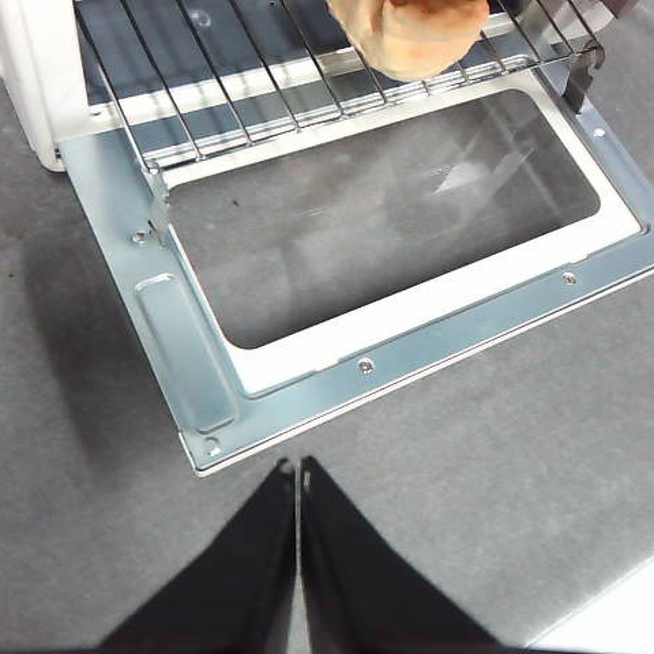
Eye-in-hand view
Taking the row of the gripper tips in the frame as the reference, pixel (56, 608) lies below it.
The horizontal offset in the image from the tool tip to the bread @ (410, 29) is 0.047 m right.
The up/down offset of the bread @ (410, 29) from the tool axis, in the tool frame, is 0.098 m up.
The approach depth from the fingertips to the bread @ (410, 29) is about 0.172 m.
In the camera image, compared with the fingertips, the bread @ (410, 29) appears higher.
